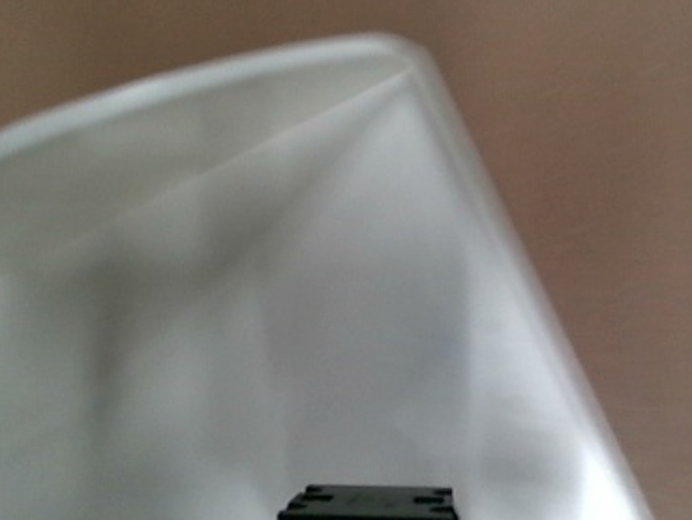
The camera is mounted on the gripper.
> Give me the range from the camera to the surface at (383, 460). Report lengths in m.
0.183 m
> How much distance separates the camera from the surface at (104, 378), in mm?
195 mm
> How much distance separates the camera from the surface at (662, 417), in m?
0.244 m
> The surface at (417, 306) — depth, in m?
0.185 m
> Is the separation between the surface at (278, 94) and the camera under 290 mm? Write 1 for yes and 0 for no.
1
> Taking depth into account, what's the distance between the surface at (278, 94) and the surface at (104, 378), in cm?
8.7 cm
